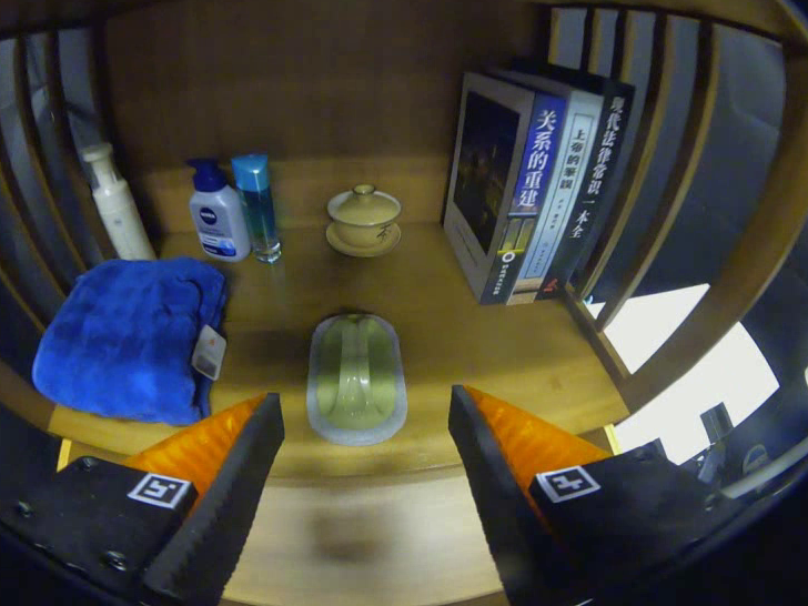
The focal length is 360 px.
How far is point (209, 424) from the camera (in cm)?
11.0
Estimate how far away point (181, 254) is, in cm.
44.6
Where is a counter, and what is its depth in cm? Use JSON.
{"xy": [512, 353], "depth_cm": 31.5}
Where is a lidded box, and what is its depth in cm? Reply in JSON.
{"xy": [357, 380], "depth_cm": 23.3}
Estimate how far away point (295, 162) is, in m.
0.433
